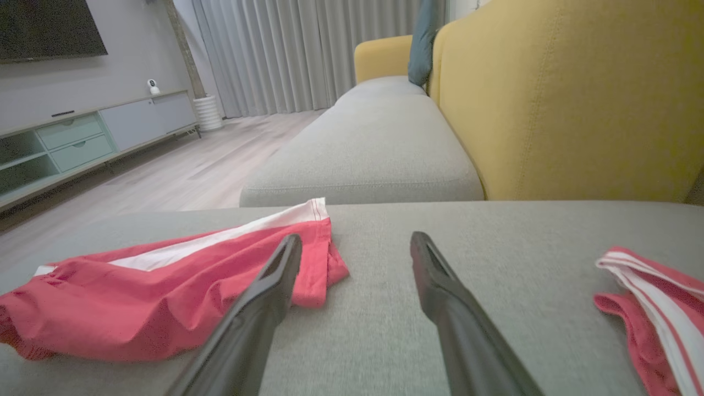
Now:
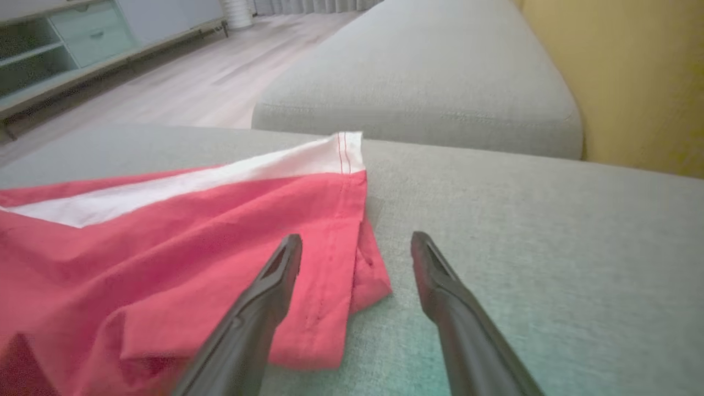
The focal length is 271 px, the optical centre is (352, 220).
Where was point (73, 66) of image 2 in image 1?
[55, 171]
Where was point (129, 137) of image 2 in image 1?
[151, 221]
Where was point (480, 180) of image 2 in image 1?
[400, 217]
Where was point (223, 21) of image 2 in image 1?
[196, 125]
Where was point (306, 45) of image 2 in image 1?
[272, 140]
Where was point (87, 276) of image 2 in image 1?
[169, 290]
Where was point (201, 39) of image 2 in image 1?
[175, 141]
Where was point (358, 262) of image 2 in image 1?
[329, 259]
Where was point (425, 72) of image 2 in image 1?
[367, 157]
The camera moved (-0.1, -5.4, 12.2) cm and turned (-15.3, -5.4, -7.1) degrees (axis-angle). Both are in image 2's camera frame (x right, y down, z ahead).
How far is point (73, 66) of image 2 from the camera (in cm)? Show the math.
Match in image 1: (55, 171)
Lens distortion: too large to triangulate
Estimated depth ≈ 154.6 cm
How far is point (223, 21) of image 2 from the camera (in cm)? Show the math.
Match in image 1: (196, 125)
Lens distortion: small
Corrected for the turn = (196, 125) rotated by (15.3, 5.4, 7.1) degrees = (227, 21)
Parallax in x = 227 - 223 = 4 px, too small to triangulate
Estimated depth ≈ 253.0 cm
